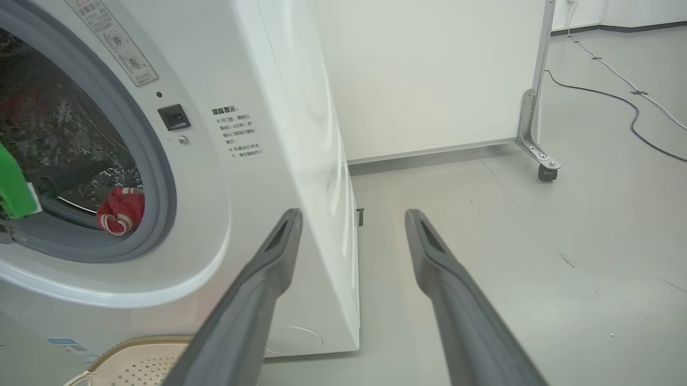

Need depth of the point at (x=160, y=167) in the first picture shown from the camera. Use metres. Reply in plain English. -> Estimated at 0.222 metres.
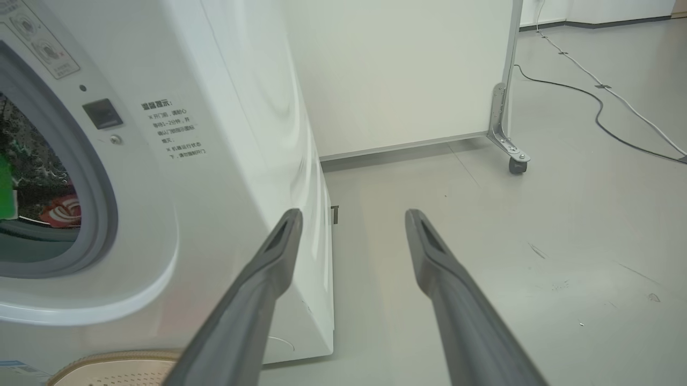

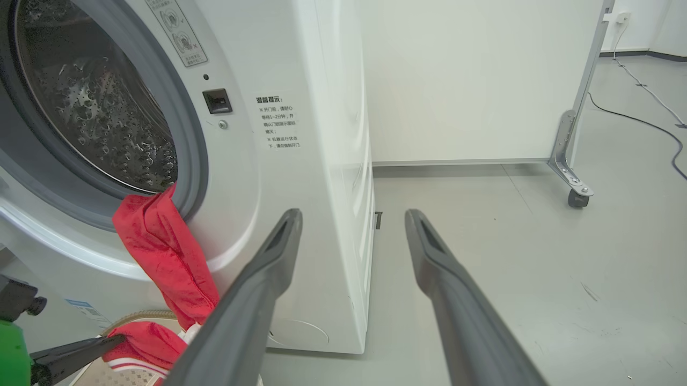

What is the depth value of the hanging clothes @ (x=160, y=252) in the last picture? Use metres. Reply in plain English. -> Close to 0.294 metres.
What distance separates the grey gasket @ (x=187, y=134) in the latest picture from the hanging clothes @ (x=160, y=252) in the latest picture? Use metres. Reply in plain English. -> Around 0.151 metres, point to point.
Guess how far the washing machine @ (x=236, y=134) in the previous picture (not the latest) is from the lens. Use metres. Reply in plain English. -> Looks like 0.187 metres.
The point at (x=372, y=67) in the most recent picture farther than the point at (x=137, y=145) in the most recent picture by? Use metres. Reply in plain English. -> About 0.170 metres further away.
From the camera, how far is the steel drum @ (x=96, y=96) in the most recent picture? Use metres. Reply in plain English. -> It's 0.433 metres away.
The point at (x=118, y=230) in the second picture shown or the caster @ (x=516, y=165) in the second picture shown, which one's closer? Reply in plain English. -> The point at (x=118, y=230) in the second picture shown is in front.
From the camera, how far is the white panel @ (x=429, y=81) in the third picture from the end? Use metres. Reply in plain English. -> Maybe 0.670 metres.
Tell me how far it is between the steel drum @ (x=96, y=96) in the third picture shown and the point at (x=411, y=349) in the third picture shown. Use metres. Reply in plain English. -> My estimate is 0.658 metres.
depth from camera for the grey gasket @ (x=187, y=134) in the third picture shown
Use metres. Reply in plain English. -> The depth is 0.219 metres.
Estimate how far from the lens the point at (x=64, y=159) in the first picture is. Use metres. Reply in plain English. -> Approximately 0.414 metres.
